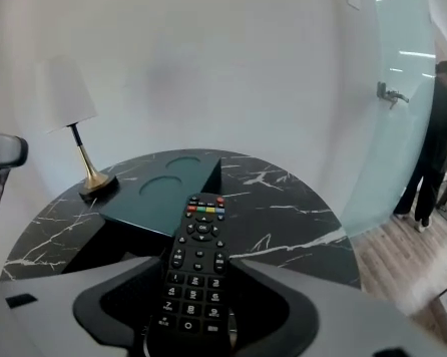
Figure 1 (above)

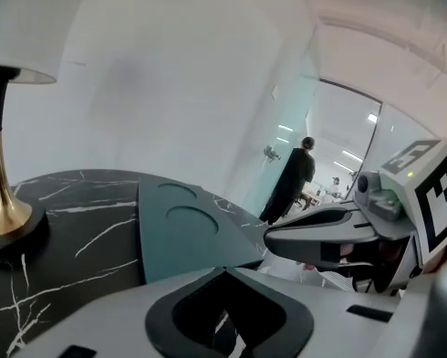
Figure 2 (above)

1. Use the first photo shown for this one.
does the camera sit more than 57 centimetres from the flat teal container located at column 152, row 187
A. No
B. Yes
A. No
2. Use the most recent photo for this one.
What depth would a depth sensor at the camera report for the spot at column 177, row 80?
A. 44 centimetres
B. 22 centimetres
A. 44 centimetres
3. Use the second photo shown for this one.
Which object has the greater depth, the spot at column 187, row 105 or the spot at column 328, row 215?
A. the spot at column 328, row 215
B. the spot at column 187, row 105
B. the spot at column 187, row 105
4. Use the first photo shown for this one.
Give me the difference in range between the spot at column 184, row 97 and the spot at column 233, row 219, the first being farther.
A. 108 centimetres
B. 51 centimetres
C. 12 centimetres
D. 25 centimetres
D. 25 centimetres
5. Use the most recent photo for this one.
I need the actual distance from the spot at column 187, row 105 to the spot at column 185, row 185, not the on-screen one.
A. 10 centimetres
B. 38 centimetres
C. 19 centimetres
B. 38 centimetres
